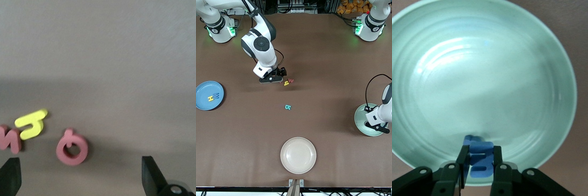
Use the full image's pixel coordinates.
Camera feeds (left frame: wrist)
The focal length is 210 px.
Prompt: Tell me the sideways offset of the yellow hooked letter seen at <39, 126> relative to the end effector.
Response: Something like 4.5 cm to the left.

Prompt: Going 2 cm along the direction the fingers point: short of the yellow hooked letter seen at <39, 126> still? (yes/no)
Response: Yes

